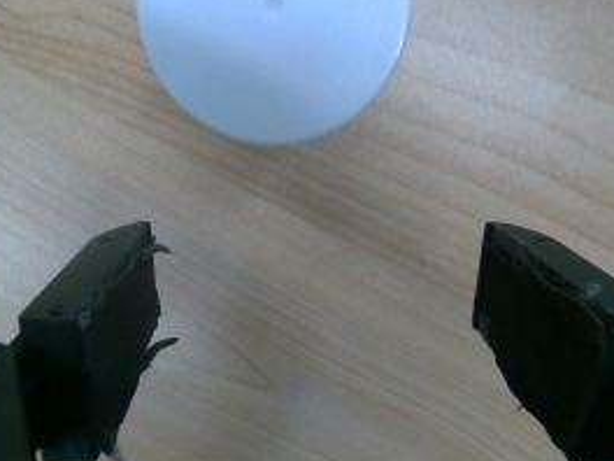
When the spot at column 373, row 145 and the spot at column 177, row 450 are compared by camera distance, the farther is the spot at column 177, row 450.
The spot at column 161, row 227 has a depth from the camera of 13.4 cm.
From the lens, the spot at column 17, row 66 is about 12.0 cm away.
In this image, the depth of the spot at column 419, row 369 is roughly 15.1 cm.
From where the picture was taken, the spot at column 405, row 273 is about 14.3 cm away.
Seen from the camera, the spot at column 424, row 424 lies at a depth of 15.7 cm.
